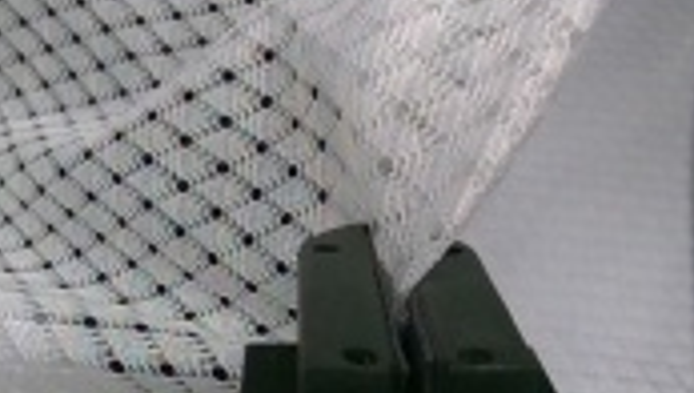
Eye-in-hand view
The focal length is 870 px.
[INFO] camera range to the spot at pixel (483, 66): 10 cm.
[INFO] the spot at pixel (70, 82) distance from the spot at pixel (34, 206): 3 cm.
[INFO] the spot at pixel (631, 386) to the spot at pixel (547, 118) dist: 8 cm.
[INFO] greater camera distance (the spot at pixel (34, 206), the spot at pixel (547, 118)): The spot at pixel (547, 118).
